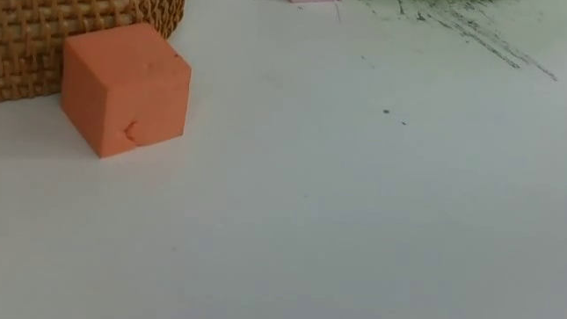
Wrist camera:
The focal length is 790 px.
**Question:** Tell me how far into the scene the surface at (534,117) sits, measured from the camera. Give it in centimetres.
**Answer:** 39.6

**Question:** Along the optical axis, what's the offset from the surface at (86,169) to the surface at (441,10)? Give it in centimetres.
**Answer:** 14.7

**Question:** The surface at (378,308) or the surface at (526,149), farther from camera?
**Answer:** surface at (526,149)

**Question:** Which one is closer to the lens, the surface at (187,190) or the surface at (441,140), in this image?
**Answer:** surface at (187,190)

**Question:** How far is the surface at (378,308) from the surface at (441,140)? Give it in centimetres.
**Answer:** 10.8

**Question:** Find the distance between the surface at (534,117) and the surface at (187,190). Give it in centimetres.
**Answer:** 18.6

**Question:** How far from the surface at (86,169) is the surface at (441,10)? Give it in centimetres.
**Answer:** 24.1

